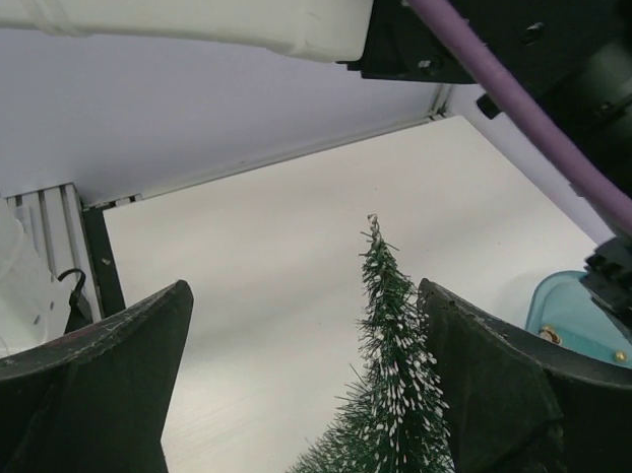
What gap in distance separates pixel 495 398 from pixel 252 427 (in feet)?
1.333

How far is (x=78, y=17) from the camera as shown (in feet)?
0.382

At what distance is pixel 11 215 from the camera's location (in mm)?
256

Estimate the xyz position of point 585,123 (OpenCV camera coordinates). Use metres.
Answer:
(0.105, -0.044, 0.153)

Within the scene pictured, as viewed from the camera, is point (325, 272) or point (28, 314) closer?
point (28, 314)

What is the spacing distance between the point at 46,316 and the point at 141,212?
0.308 meters

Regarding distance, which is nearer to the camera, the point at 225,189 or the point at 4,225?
the point at 4,225

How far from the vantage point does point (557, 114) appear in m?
0.159

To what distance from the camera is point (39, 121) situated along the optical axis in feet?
1.722

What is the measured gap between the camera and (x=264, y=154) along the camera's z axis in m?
0.757

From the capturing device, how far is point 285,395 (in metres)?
0.462

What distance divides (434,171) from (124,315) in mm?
683

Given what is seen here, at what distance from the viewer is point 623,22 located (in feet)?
0.455

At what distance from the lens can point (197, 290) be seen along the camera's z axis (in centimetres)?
53.0

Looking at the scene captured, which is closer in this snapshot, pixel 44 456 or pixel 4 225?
pixel 44 456

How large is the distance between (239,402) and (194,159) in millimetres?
421

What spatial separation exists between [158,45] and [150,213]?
0.774 feet

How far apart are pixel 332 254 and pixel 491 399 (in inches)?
19.59

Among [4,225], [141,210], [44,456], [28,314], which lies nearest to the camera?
[44,456]

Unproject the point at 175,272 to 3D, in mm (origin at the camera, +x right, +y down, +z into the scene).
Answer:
(-193, 49, 544)

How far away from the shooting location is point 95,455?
0.082m

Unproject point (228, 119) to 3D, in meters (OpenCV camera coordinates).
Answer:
(-0.146, -0.195, 0.660)

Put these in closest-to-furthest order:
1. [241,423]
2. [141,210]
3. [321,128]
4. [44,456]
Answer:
[44,456] → [241,423] → [141,210] → [321,128]
